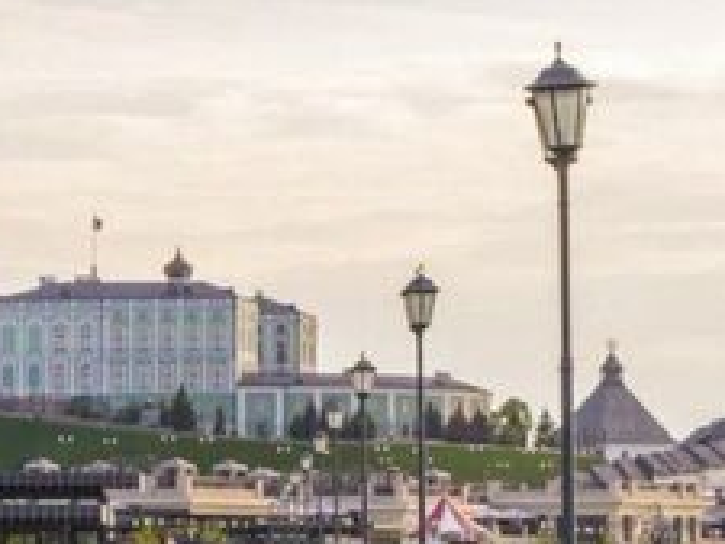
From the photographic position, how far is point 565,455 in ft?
73.8

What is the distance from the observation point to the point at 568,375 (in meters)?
23.9

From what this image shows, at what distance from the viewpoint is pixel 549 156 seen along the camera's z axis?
24.2 m

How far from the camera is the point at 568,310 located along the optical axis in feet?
79.5

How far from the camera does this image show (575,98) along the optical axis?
2394 centimetres
